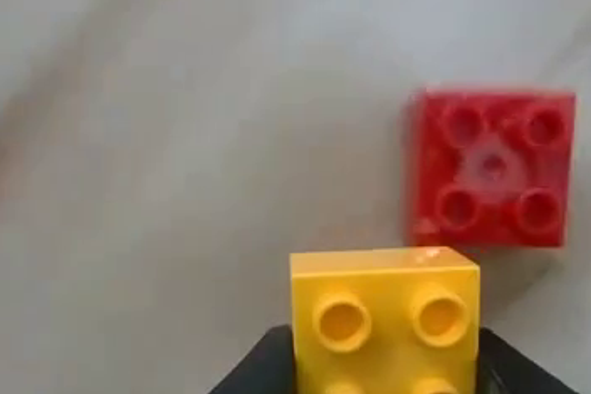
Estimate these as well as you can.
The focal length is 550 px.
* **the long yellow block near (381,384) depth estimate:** 9 cm
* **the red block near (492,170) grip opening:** 3 cm
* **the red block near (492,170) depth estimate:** 11 cm
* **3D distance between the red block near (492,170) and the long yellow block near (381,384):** 5 cm
